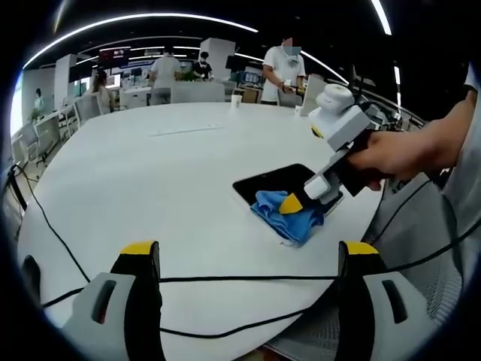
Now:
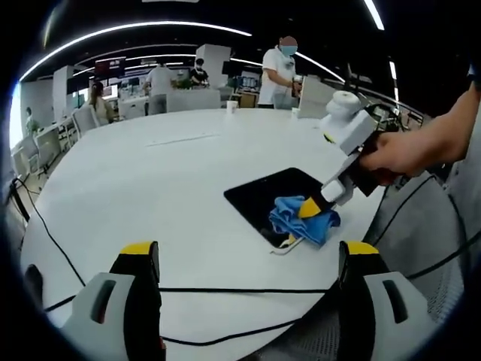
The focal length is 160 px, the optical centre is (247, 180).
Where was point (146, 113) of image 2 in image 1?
[147, 104]
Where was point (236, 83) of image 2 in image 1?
[239, 77]
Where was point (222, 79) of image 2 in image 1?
[225, 73]
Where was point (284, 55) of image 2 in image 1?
[287, 53]
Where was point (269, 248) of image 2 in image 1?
[276, 239]
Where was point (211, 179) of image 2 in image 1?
[217, 170]
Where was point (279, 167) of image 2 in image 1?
[285, 162]
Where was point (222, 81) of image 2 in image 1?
[225, 75]
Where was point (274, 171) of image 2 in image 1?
[278, 165]
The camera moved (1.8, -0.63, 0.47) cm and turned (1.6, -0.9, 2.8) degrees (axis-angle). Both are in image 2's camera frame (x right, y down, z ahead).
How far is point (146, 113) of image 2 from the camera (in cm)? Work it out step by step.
Same point in image 1: (147, 104)
Lens distortion: too large to triangulate
Depth by eye ≈ 233.3 cm
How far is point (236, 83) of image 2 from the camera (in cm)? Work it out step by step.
Same point in image 1: (239, 77)
Lens distortion: too large to triangulate
Depth by eye ≈ 411.9 cm
